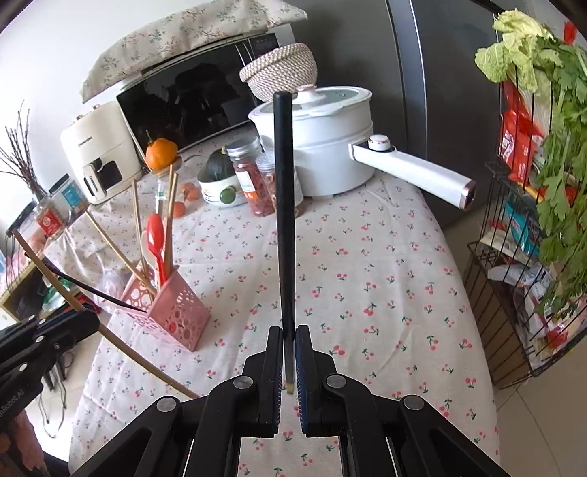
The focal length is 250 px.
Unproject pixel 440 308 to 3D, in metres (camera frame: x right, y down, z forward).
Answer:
(0.178, 0.079, 0.255)

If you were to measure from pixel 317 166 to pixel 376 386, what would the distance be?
345 mm

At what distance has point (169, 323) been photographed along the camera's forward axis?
25.9 centimetres

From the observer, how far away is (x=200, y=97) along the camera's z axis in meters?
0.557

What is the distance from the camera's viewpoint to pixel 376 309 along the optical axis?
11.12 inches

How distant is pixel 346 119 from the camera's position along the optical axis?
367 millimetres

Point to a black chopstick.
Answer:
[284,212]

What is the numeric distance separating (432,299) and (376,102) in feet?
1.825

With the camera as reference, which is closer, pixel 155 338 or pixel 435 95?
pixel 155 338

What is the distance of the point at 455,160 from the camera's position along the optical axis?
0.565m

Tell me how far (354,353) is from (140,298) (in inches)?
11.17

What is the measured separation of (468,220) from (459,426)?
31.63 inches

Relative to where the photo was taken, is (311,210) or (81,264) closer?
(311,210)

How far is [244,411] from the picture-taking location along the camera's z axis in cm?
6.3

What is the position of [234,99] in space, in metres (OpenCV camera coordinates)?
(-0.157, -0.388, 0.597)

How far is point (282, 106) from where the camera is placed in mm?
70

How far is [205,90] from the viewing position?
0.550 meters

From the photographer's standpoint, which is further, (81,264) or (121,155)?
(81,264)
